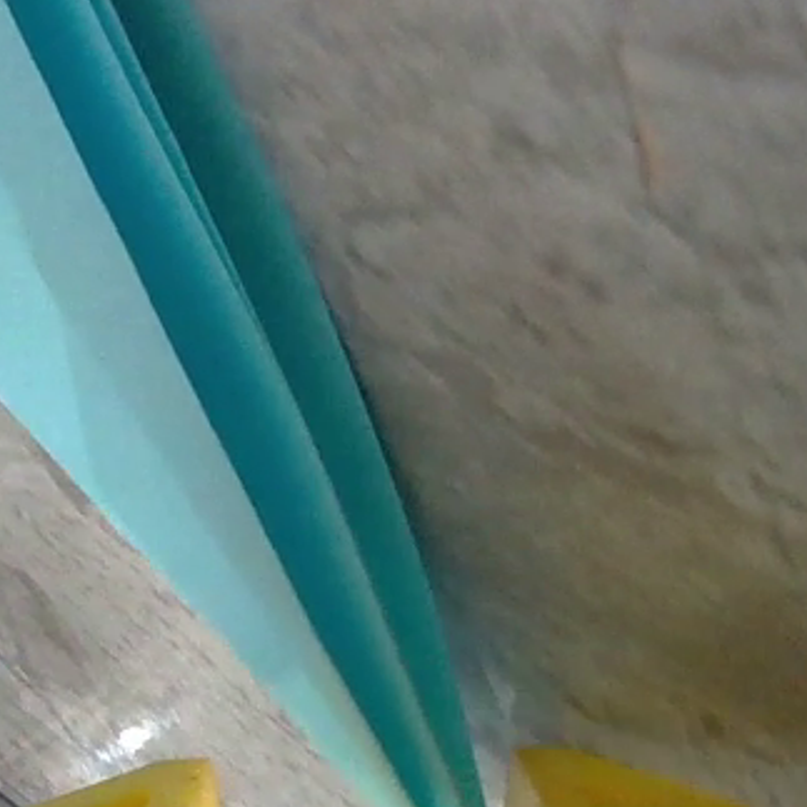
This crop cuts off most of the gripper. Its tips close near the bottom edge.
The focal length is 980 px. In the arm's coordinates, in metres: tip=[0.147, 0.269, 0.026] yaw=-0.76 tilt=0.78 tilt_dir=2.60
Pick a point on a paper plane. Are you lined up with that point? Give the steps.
Paper plane: pixel (51, 256)
Where the gripper would land if lowered vertically: (415, 753)
Offset right in the picture: about -0.055 m
Offset up in the picture: about 0.037 m
Picture right, in the arm's axes = (cos(yaw), sin(yaw)) = (cos(-0.76), sin(-0.76)) = (0.725, -0.689)
Picture up, in the arm's axes = (-sin(yaw), cos(yaw)) = (0.689, 0.725)
Move = offset right * picture right + offset up * picture up = -0.055 * (0.725, -0.689) + 0.037 * (0.689, 0.725) = (-0.014, 0.065) m
New position = tip + move = (0.147, 0.269) + (-0.014, 0.065) = (0.133, 0.334) m
Distance to move = sqrt((-0.014)^2 + 0.065^2) = 0.066 m
Lined up (within 0.02 m)? 0.066 >= 0.02, so no
